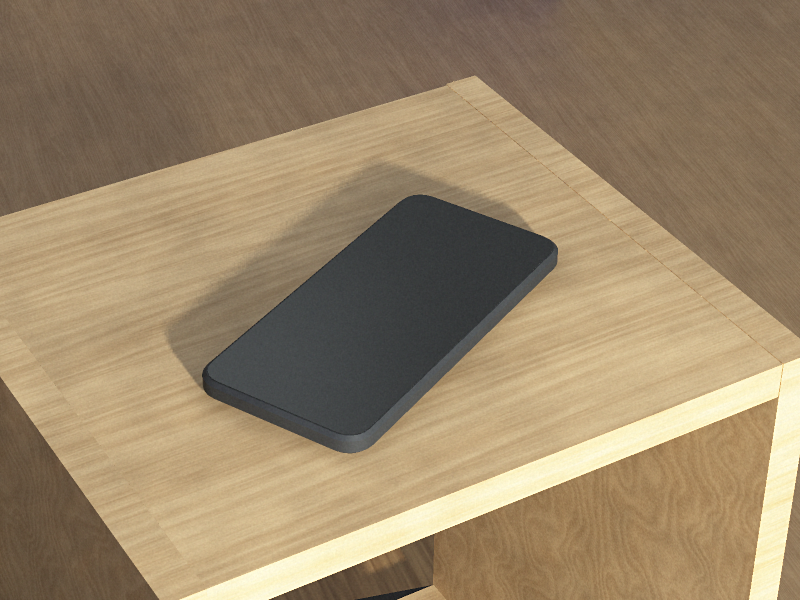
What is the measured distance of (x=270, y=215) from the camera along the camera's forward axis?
857mm

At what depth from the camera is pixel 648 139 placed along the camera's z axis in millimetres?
2827

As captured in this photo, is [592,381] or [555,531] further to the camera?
[555,531]

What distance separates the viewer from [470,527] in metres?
1.060

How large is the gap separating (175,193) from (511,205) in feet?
0.453

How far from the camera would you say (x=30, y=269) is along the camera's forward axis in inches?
32.47

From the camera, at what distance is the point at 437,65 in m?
2.982

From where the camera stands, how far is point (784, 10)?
3126 mm

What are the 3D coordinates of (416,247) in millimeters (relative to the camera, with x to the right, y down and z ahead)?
(6, -20, 825)

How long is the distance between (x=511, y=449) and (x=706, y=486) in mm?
143

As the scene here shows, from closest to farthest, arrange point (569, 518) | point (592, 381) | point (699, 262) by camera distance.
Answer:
1. point (592, 381)
2. point (699, 262)
3. point (569, 518)

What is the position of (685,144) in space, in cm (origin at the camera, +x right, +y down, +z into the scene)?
(38.0, -20.7, 281.7)

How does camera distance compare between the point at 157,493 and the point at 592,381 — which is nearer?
the point at 157,493

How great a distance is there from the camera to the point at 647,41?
3.045 m

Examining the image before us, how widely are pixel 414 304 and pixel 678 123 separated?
83.20 inches

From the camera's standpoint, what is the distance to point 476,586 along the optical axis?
107.5 centimetres

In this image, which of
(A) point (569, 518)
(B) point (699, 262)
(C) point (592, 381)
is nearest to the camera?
(C) point (592, 381)

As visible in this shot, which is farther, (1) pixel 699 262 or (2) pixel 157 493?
(1) pixel 699 262

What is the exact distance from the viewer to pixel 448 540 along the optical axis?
1.088 meters

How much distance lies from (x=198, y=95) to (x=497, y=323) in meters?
2.154

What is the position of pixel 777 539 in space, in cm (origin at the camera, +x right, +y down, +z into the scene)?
(14.9, 9.5, 83.8)

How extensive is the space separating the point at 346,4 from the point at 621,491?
227.9 centimetres

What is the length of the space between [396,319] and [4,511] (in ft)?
0.574
